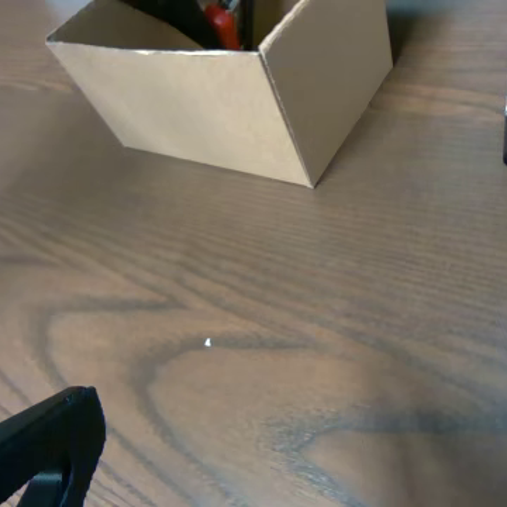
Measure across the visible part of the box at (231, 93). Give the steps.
Real span ≈ 21.2 cm
Edge pixels: (85, 93), (373, 93)
Span in the image = 373 - 85 = 288 px
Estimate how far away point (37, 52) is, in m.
0.573
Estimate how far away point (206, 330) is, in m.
0.255
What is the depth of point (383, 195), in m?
0.279
